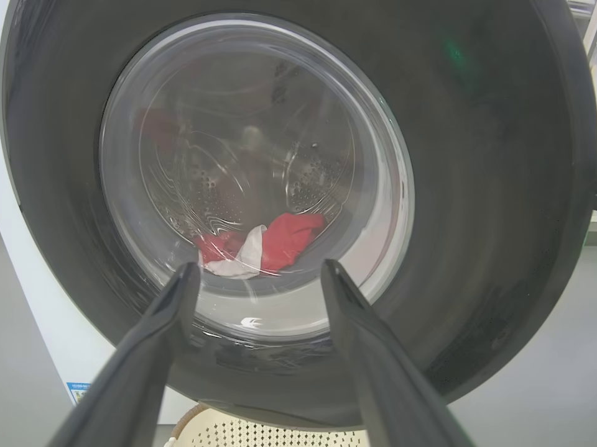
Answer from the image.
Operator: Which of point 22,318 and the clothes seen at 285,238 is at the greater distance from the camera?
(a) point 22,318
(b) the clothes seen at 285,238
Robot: (a)
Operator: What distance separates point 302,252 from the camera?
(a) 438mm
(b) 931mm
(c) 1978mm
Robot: (a)
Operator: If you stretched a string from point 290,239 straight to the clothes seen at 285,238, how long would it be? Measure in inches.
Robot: 0.3in
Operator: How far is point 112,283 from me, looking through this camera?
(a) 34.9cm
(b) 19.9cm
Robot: (a)
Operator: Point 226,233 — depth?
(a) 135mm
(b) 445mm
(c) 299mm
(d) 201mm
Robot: (b)
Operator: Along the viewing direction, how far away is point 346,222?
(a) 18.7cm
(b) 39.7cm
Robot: (b)
